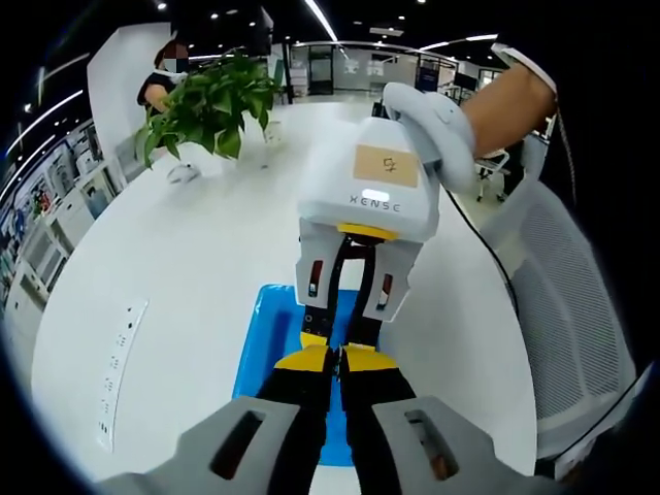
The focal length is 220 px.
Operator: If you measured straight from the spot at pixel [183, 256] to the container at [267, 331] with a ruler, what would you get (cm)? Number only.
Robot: 23.1
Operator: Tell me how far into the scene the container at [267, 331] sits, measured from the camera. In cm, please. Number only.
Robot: 21.7
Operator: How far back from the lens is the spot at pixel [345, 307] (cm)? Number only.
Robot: 22.8
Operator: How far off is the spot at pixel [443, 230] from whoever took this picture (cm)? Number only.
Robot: 36.0
